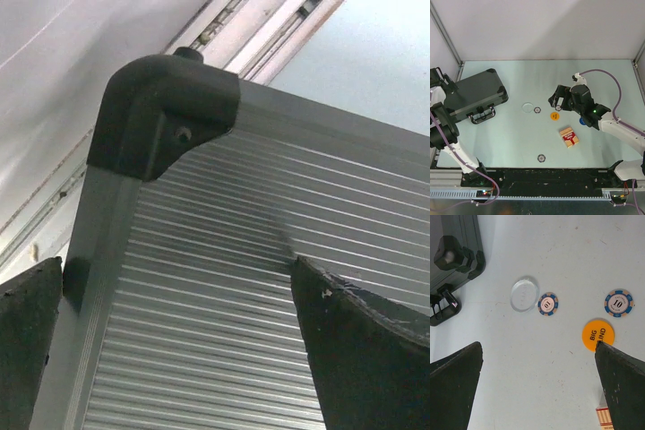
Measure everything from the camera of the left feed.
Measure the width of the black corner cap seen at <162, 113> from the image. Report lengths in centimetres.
Around 4.8 cm across.
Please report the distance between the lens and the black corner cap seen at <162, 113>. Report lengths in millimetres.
Its depth is about 142 mm.
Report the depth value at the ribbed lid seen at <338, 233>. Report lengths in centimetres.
Close to 15.4 cm.
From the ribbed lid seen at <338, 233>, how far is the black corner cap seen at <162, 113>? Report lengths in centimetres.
Close to 8.4 cm.
